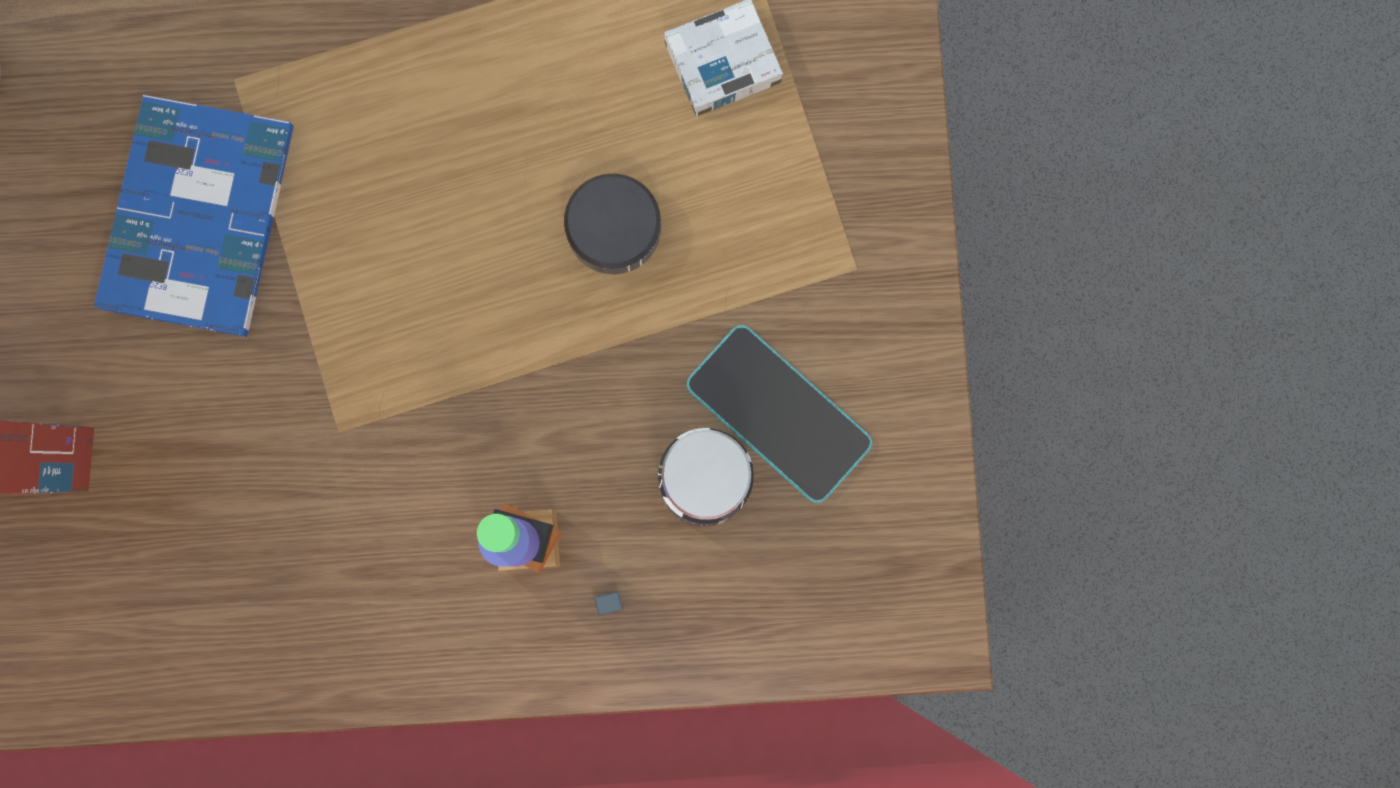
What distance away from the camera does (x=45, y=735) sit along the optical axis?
4.359ft

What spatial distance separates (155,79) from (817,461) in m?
0.688

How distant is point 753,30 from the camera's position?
1.374 m

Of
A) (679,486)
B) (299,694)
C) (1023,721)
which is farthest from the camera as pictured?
(1023,721)

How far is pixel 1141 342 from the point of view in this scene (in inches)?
86.56

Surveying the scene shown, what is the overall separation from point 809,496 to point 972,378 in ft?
2.936

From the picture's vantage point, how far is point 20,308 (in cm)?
136.9

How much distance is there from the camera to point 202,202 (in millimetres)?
1367

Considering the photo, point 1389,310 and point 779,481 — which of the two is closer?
point 779,481

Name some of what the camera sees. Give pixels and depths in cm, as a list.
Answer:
- phone (779, 414): 135.9 cm
- book (194, 216): 136.5 cm

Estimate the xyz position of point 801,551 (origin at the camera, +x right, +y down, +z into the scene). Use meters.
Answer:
(0.089, 0.138, 1.354)

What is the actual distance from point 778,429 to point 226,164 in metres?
0.543

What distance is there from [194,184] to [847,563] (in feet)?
2.190

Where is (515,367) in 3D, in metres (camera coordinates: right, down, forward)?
(-0.163, -0.023, 1.367)

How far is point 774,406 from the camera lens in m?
1.359

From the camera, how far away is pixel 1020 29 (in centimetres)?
224.7

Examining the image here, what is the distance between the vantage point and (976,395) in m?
2.187
